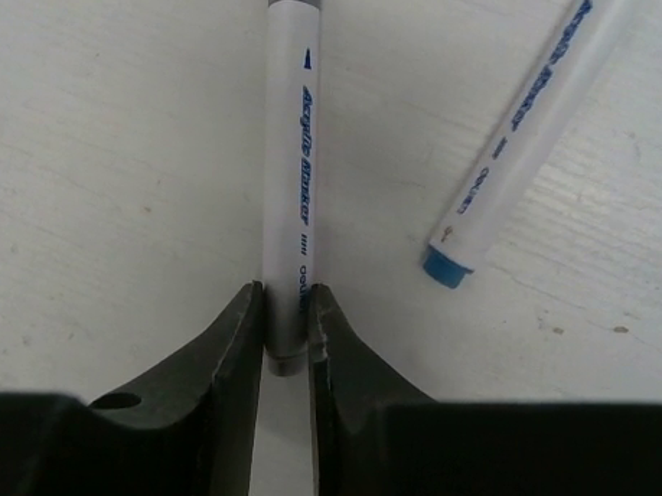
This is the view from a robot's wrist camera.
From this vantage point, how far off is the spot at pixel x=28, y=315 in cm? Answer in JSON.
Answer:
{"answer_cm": 16.0}
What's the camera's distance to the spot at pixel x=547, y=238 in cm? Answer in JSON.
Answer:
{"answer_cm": 14.1}
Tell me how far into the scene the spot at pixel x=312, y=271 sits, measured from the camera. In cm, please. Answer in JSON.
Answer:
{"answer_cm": 14.3}
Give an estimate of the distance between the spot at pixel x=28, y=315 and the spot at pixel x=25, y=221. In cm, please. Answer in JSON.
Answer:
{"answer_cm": 2.7}
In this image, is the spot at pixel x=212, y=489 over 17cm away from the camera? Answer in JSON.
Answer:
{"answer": false}
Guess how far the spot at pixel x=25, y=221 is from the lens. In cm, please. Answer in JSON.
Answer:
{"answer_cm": 15.6}
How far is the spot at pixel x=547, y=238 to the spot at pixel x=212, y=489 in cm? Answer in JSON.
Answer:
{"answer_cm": 10.2}
